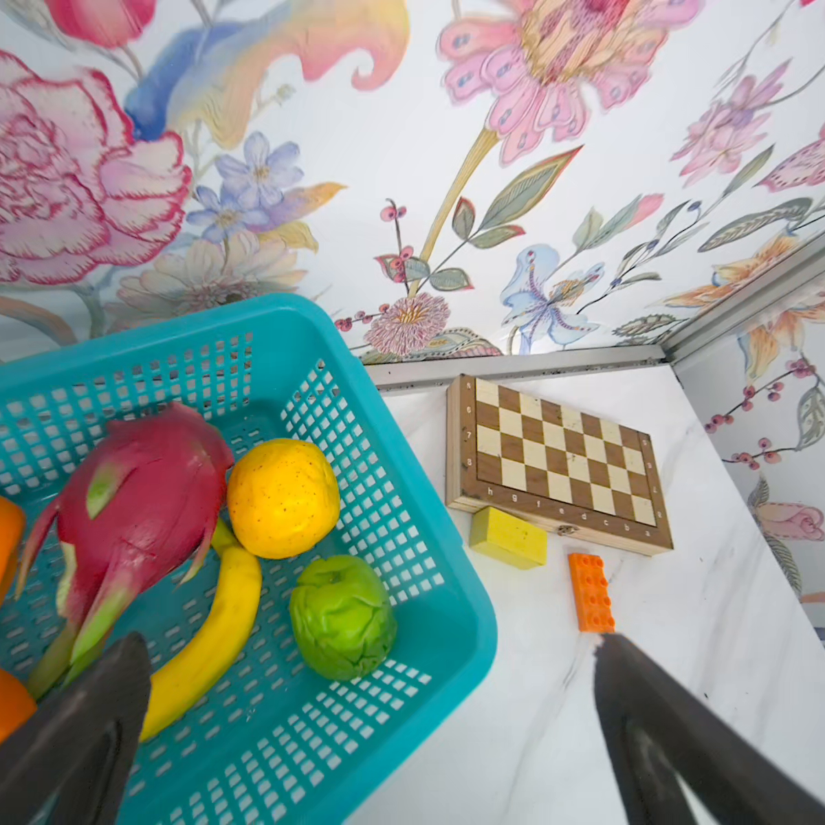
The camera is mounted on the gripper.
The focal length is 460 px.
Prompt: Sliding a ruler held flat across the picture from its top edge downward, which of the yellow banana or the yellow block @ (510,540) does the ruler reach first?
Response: the yellow block

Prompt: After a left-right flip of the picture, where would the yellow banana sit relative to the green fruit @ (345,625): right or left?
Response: right

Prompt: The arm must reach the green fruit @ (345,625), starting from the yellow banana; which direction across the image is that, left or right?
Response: right

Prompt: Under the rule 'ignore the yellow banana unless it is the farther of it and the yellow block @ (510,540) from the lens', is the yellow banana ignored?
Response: yes

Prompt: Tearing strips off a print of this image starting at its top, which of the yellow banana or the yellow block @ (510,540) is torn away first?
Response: the yellow block

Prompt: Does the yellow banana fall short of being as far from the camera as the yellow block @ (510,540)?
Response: yes

